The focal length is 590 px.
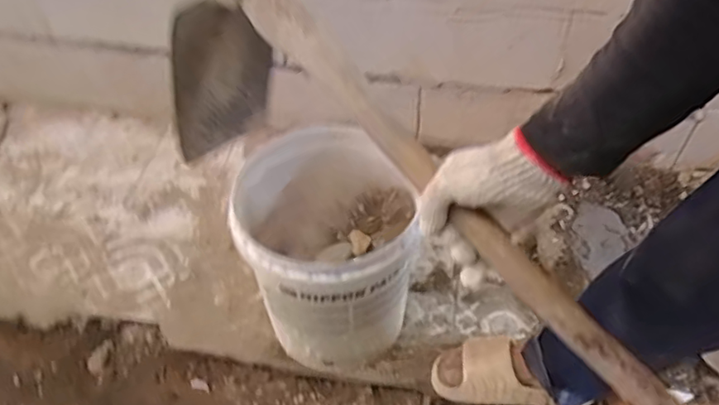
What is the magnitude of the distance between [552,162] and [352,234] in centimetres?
48.8

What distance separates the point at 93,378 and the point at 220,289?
12.33 inches

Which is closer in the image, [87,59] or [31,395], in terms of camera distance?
[31,395]

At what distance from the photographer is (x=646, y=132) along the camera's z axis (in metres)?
0.472

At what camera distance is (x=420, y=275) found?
1210 millimetres

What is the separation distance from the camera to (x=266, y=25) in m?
0.609

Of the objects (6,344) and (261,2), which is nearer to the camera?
(261,2)

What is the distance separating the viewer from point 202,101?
2.359 feet

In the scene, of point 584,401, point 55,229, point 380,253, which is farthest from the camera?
point 55,229

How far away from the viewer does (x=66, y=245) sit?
4.275 ft

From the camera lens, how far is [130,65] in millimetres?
1437

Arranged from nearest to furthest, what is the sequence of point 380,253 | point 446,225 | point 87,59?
point 446,225, point 380,253, point 87,59

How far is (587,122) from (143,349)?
1.030 meters

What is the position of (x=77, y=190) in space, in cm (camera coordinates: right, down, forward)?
(-66.9, -2.7, 139.5)

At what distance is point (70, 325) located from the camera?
1213mm

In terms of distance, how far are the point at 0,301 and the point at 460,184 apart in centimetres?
111.9

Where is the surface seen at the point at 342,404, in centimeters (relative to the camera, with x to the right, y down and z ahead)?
(-3.3, 38.9, 112.6)

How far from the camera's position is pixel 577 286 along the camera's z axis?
3.807ft

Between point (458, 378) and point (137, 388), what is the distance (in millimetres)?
650

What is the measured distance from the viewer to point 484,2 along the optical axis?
1.099 meters

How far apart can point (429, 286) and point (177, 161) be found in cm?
67.4

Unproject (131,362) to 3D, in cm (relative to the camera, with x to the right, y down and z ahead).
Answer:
(-46.8, 32.7, 120.2)

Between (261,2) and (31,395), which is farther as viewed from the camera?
(31,395)
